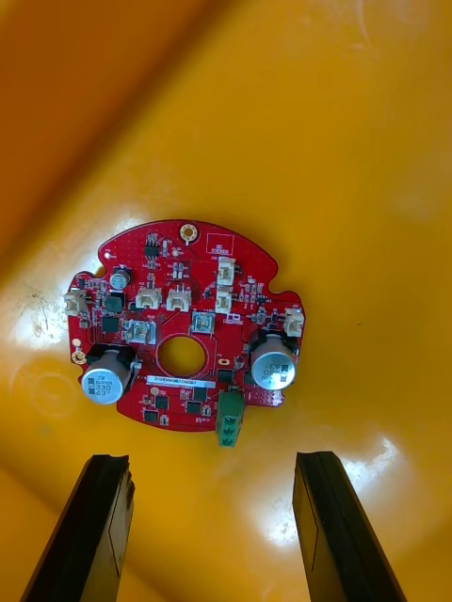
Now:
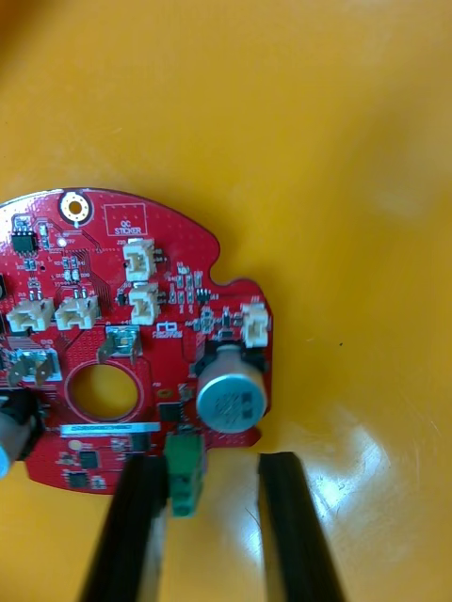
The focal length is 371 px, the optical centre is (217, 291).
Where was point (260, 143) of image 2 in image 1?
[304, 188]
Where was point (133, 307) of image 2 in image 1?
[217, 301]
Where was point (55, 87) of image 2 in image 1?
[166, 152]
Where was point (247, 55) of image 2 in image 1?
[296, 130]
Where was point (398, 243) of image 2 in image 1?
[400, 256]
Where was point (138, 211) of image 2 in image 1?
[229, 239]
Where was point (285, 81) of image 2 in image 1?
[322, 147]
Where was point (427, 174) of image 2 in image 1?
[421, 209]
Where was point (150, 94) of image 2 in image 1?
[229, 156]
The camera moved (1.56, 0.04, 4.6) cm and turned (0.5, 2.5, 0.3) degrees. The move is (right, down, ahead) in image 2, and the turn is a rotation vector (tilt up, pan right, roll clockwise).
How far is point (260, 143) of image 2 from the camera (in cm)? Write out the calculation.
Same point in image 1: (304, 188)
Lens distortion: small
Corrected for the turn = (304, 188) rotated by (-0.5, -2.5, -0.3) degrees = (286, 192)
Parallax in y = 192 − 143 = 49 px
Pixels from centre = 192 − 291 = -99 px
Depth = (focal length × move down − pixels from centre × move ahead) / parallax = (371 × 0.04 − (-99) × 4.6) / 49 = (14.84 − (-455.4)) / 49 = 470.24 / 49 = 9.6 cm
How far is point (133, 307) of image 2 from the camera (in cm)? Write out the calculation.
Same point in image 1: (217, 301)
Lens distortion: small
Corrected for the turn = (217, 301) rotated by (-0.5, -2.5, -0.3) degrees = (201, 304)
Parallax in x = 201 − 133 = 68 px
Pixels from centre = 201 − 217 = -16 px
Depth = (focal length × move right − pixels from centre × move ahead) / parallax = (371 × 1.56 − (-16) × 4.6) / 68 = (578.76 − (-73.6)) / 68 = 652.36 / 68 = 9.6 cm
